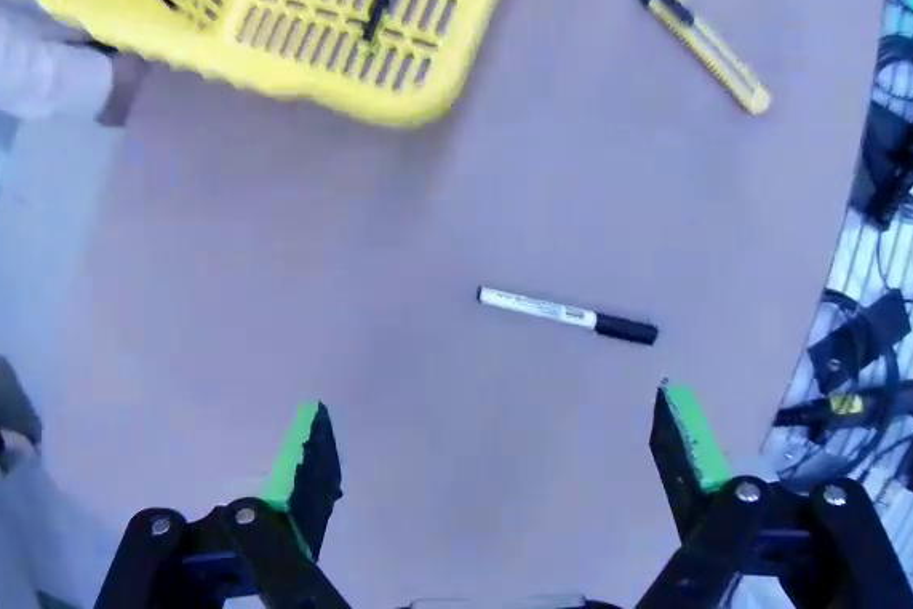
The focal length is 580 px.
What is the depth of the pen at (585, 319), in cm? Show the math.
Actual size ≈ 13.6 cm
Edge pixels: (479, 294), (656, 336)
Size in the image = √((656 - 479)² + (336 - 294)²) = 182 px
Distance = focal length × actual size / size in the image = 580 × 13.6 / 182 = 43.3 cm
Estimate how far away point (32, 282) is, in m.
1.282
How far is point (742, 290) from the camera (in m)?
0.422
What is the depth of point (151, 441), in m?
0.416
